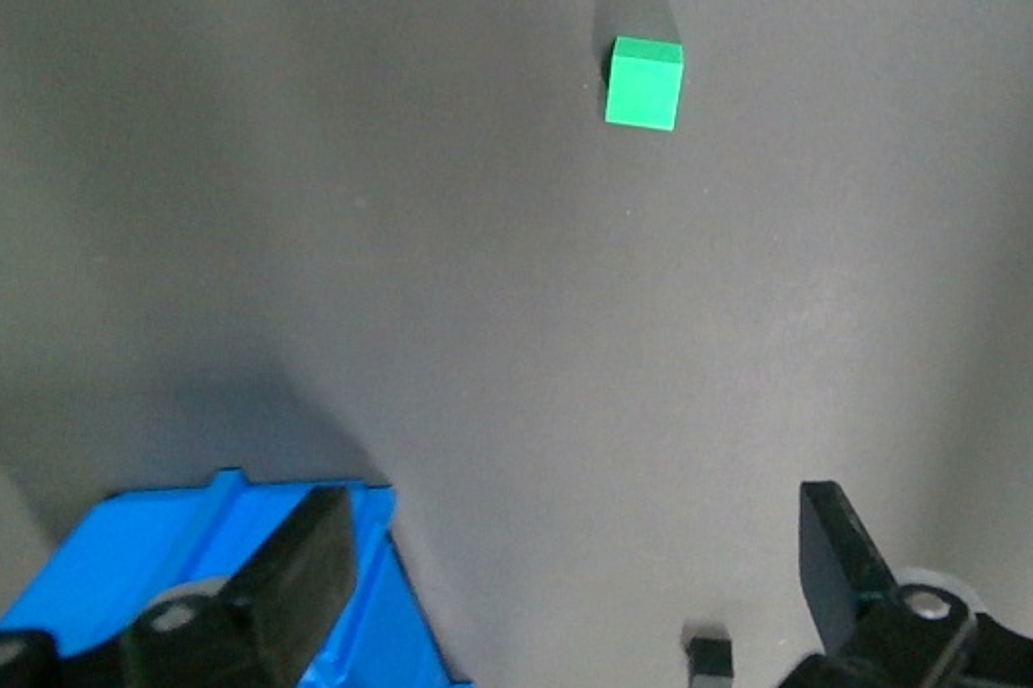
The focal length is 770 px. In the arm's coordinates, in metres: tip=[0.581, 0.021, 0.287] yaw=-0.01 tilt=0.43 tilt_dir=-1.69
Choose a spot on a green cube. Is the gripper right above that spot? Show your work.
Green cube: pixel (645, 81)
Going straight down, the gripper lands at: (628, 112)
Error right in the image ≈ 0.009 m
Error up in the image ≈ 0.016 m
Image right, in the arm's axes = (cos(yaw), sin(yaw)) = (cos(-0.01), sin(-0.01)) = (1.000, -0.010)
Image up, in the arm's axes = (-sin(yaw), cos(yaw)) = (0.010, 1.000)
Move = error right × image right + error up × image up = 0.009 × (1.000, -0.010) + 0.016 × (0.010, 1.000) = (0.009, 0.016) m
Target = tip + move = (0.581, 0.021) + (0.009, 0.016) = (0.590, 0.037) m
Distance to move = √(0.009² + 0.016²) = 0.018 m
Lined up (within 0.02 m)? 0.018 < 0.02, so yes
